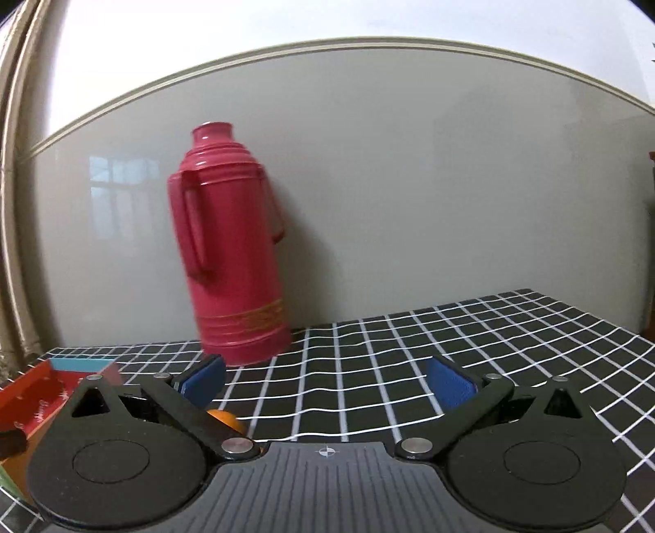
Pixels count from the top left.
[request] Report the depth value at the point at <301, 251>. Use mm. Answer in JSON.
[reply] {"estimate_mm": 550}
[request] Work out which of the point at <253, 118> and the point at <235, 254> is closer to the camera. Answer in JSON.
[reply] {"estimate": "point at <235, 254>"}
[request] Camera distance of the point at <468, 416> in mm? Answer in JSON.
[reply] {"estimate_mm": 65}
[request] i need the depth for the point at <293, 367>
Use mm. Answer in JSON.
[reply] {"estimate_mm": 404}
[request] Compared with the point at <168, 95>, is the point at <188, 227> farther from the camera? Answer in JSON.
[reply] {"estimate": false}
